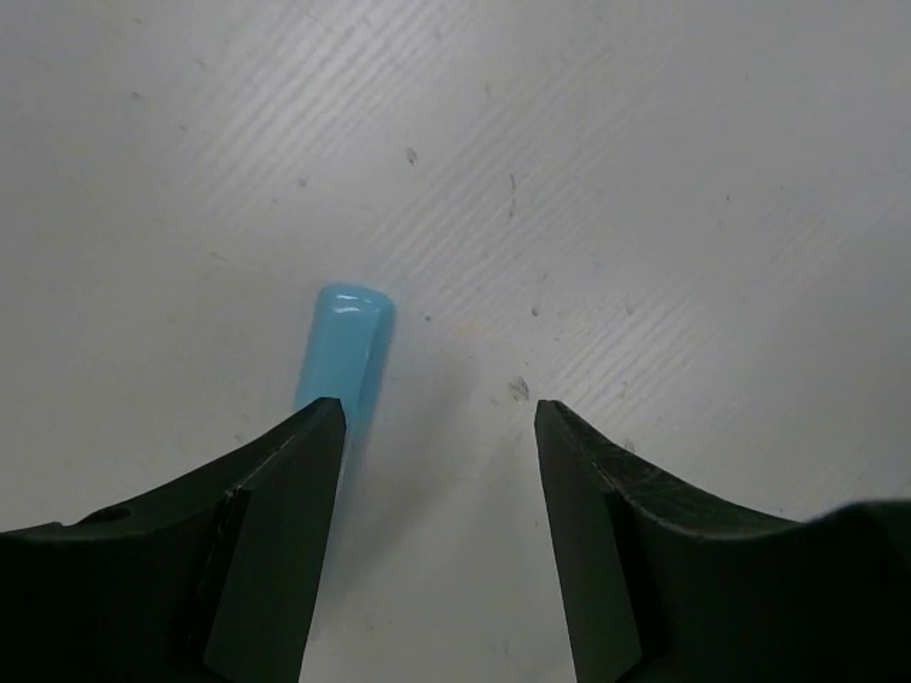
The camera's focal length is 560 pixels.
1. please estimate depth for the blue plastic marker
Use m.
About 0.169 m.
